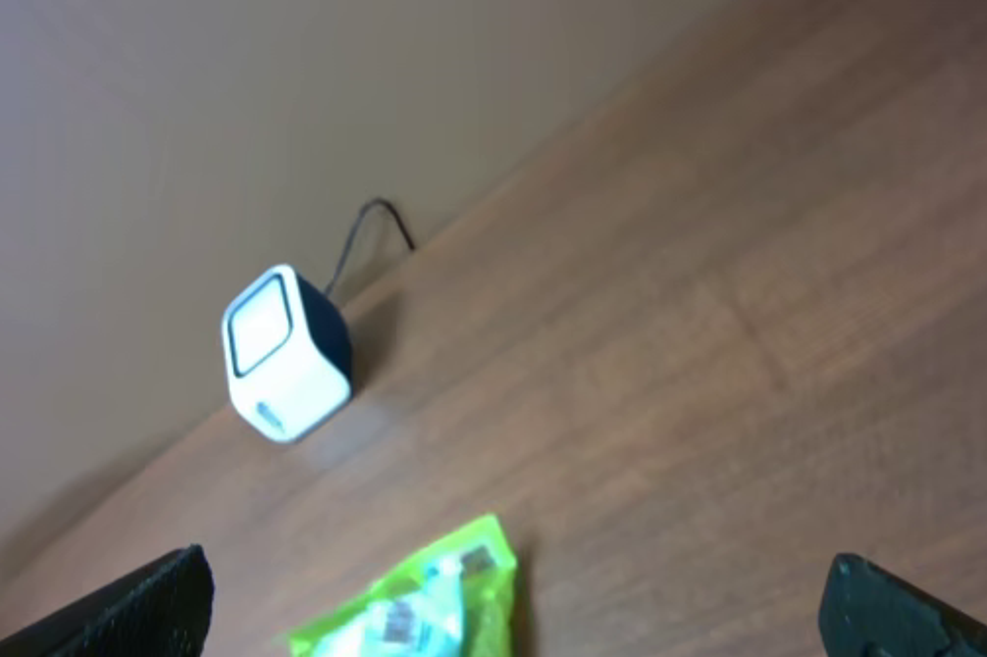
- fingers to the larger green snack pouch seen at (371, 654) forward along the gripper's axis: 11.4 centimeters
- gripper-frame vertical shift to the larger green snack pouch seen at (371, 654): down by 15.3 centimeters
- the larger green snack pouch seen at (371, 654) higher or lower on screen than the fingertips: lower
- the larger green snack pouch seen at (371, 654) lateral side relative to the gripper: left
